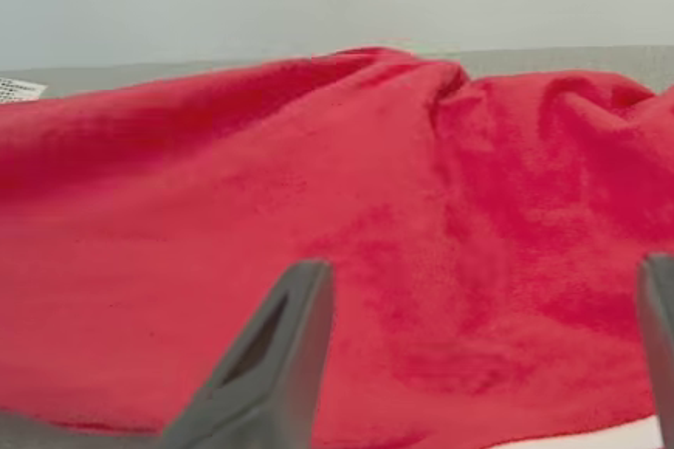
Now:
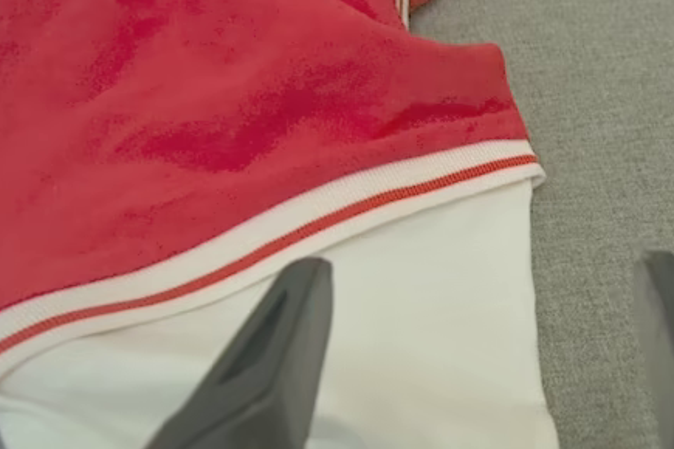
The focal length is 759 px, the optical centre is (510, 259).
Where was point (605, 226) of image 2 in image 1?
out of view
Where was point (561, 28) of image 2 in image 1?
out of view
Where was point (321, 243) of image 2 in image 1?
out of view
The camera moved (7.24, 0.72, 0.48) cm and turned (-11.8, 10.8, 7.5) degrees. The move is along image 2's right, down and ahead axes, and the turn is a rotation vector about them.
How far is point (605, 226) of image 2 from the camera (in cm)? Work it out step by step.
Same point in image 1: out of view, so can't triangulate
Estimated depth ≈ 21.5 cm
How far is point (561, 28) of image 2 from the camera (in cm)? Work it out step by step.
Same point in image 1: out of view, so can't triangulate
Estimated depth ≈ 27.1 cm
